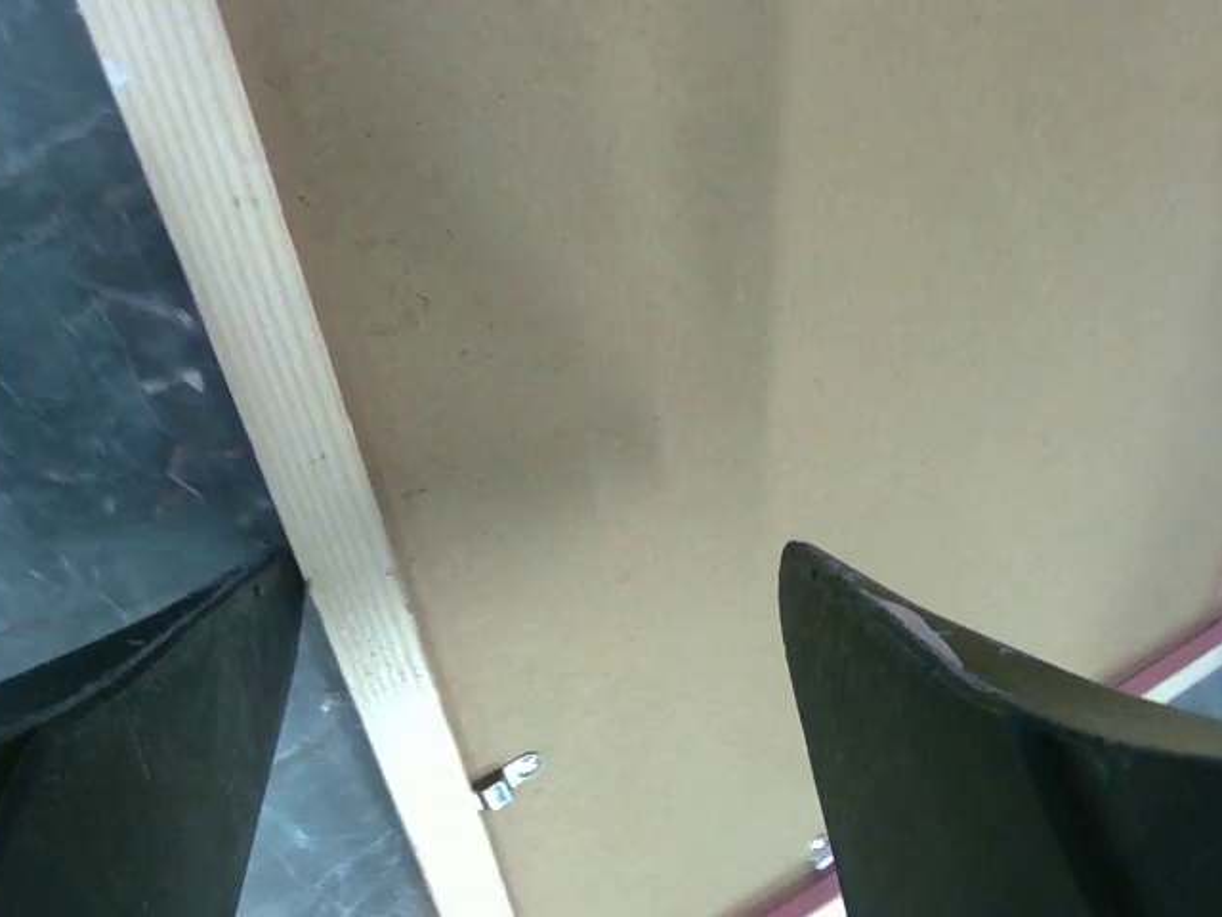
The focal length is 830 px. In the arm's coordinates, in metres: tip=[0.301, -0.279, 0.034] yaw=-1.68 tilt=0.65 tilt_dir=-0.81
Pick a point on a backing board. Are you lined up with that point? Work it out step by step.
Backing board: at (799, 287)
Spot straight below the gripper: (498, 520)
Offset right in the picture ≈ 0.069 m
Offset up in the picture ≈ 0.041 m
Picture right, in the arm's axes = (cos(yaw), sin(yaw)) = (cos(-1.68), sin(-1.68)) = (-0.109, -0.994)
Picture up, in the arm's axes = (-sin(yaw), cos(yaw)) = (0.994, -0.109)
Move = offset right × picture right + offset up × picture up = 0.069 × (-0.109, -0.994) + 0.041 × (0.994, -0.109) = (0.033, -0.073) m
Goal = tip + move = (0.301, -0.279) + (0.033, -0.073) = (0.334, -0.352) m
Length of the move = √(0.033² + (-0.073)²) = 0.080 m
Lined up (within 0.02 m)? 0.080 ≥ 0.02, so no
